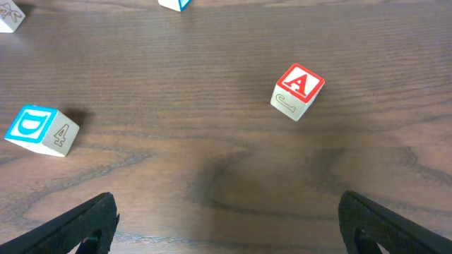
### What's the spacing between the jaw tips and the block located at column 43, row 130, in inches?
6.1 inches away.

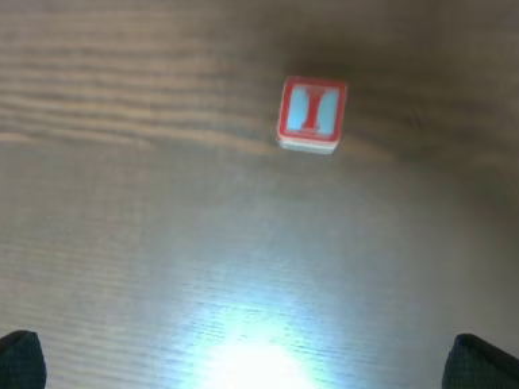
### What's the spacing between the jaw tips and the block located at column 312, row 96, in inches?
5.9 inches away.

